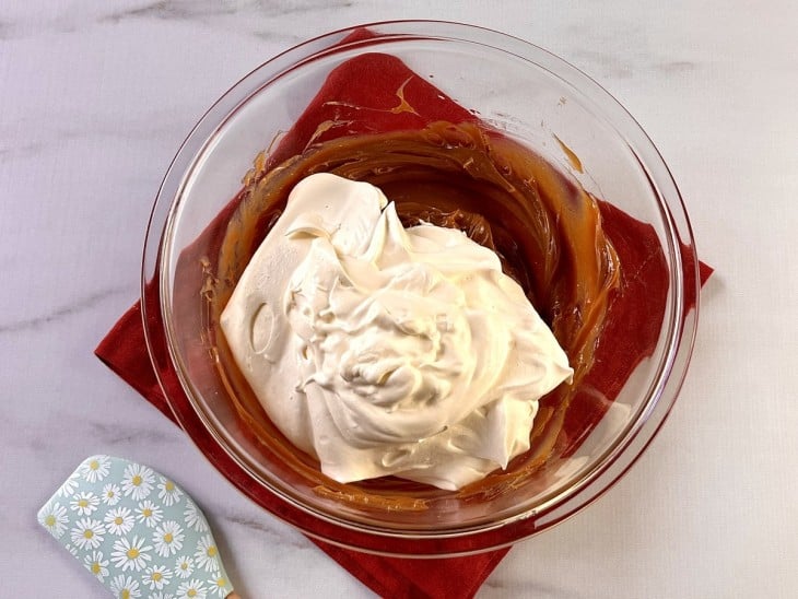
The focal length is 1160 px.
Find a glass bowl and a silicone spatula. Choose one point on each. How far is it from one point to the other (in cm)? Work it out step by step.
Glass bowl: at (514, 113), depth ≈ 57.1 cm
Silicone spatula: at (137, 532), depth ≈ 60.7 cm
Gap in the image plane ≈ 29.0 cm
Depth gap = 60.7 - 57.1 = 3.6 cm
Total distance = sqrt(gap in the image plane^2 + depth gap^2) = sqrt(29.0^2 + 3.6^2) = 29.2 cm
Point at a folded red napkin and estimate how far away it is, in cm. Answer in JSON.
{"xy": [397, 115], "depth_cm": 58.8}
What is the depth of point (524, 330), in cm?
52.2
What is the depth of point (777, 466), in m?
0.605
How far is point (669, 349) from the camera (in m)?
0.543
